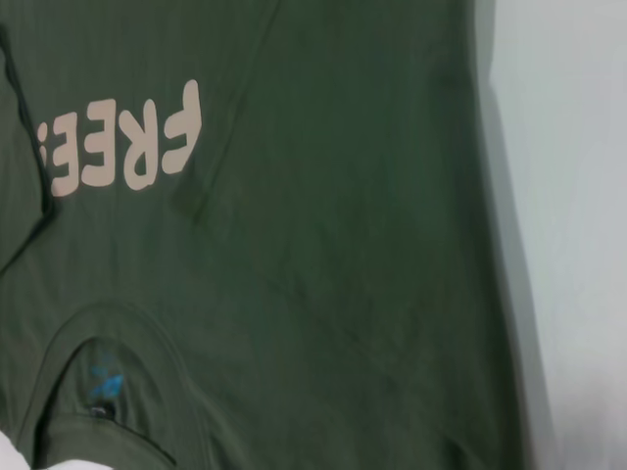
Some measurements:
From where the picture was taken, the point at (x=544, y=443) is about 0.20 meters away.
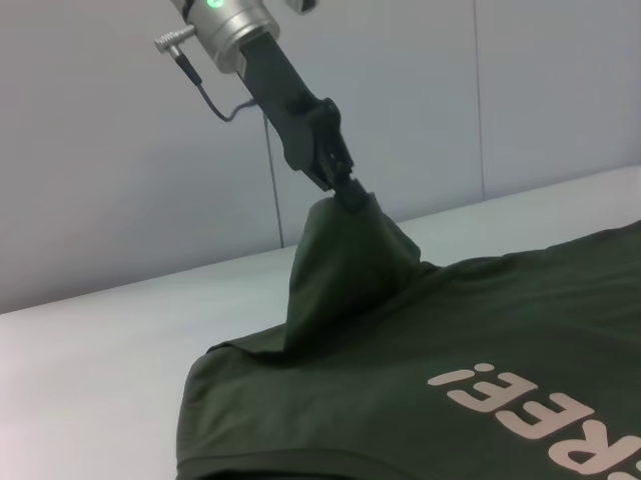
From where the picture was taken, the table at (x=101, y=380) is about 0.51 meters away.
